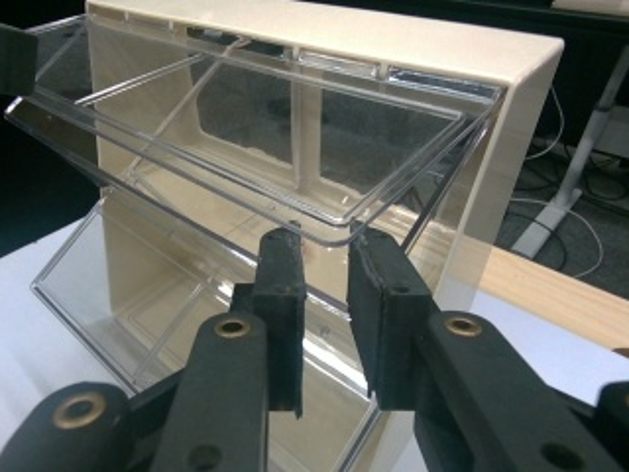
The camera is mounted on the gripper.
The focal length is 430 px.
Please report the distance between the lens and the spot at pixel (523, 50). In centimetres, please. The spot at pixel (523, 50) sits about 16.5 cm away.
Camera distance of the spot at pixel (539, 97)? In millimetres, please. Somewhere near 178 mm.
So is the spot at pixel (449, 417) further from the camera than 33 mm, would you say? Yes.
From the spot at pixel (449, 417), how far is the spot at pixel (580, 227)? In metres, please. roughly 1.724 m
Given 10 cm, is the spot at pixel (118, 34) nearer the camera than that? No.
